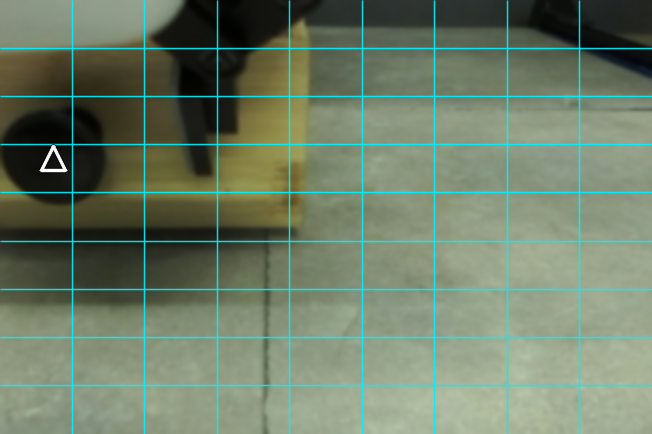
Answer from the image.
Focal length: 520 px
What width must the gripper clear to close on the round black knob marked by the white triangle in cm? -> 3.2 cm
